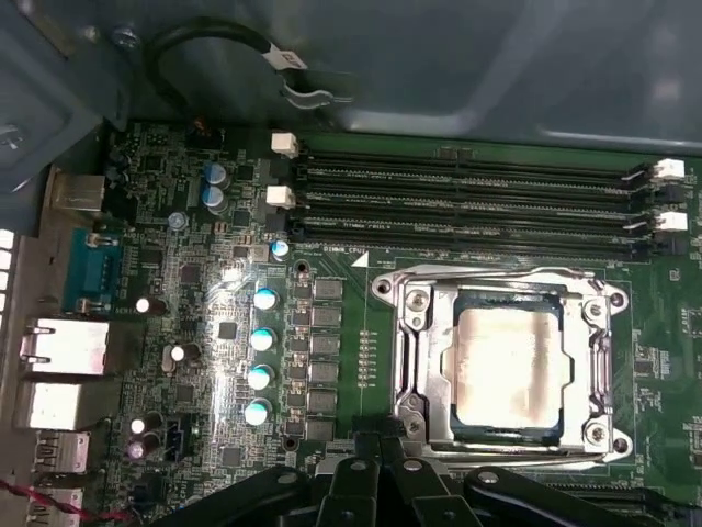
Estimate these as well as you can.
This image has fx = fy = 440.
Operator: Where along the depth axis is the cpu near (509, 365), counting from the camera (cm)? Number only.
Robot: 16.3
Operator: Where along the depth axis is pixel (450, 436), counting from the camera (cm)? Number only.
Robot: 16.0
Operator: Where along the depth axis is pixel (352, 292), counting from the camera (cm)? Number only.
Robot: 17.2
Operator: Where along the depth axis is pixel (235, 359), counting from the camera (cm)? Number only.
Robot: 16.7
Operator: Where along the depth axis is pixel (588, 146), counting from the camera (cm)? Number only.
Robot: 18.2
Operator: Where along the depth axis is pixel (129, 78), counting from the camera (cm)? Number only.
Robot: 13.8
